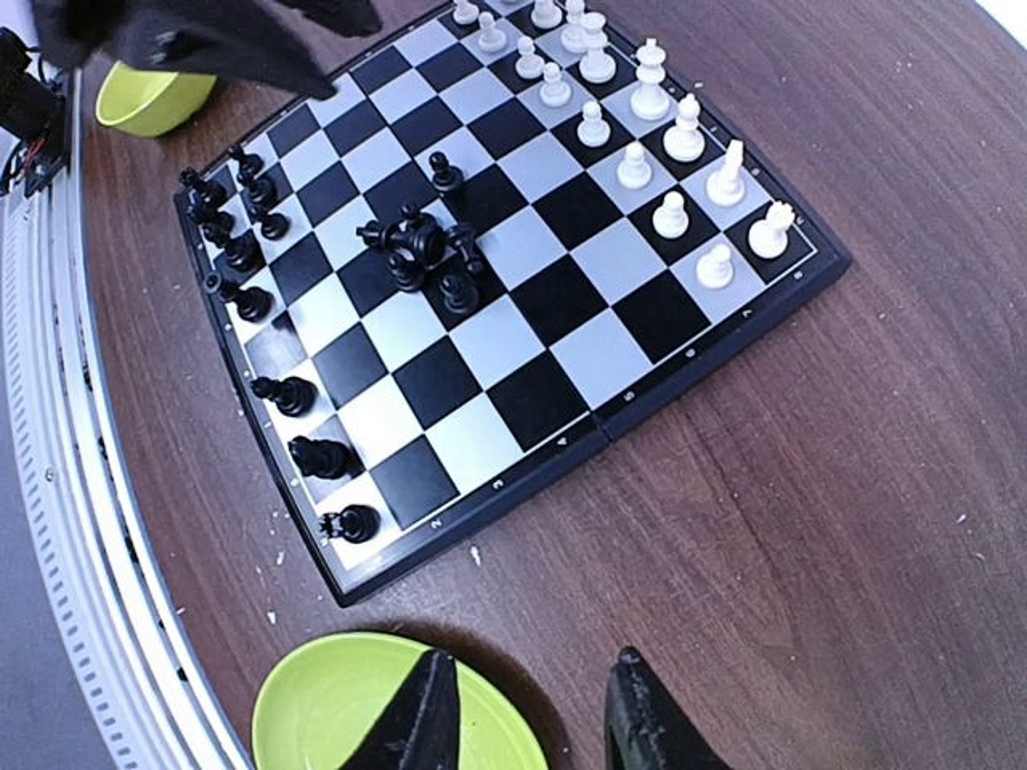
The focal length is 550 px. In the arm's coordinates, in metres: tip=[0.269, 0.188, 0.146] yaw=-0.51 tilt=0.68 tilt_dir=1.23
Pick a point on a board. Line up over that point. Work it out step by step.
Board: at (530, 401)
Going straight down, the gripper lands at: (575, 586)
Error right in the picture ≈ -0.015 m
Error up in the picture ≈ 0.079 m
Picture right, in the arm's axes = (cos(yaw), sin(yaw)) = (cos(-0.51), sin(-0.51)) = (0.873, -0.488)
Picture up, in the arm's axes = (-sin(yaw), cos(yaw)) = (0.488, 0.873)
Move = error right × picture right + error up × picture up = -0.015 × (0.873, -0.488) + 0.079 × (0.488, 0.873) = (0.025, 0.076) m
Target = tip + move = (0.269, 0.188) + (0.025, 0.076) = (0.294, 0.264) m
Length of the move = √(0.025² + 0.076²) = 0.080 m
Lined up to begin with (within 0.02 m)? 0.080 ≥ 0.02, so no
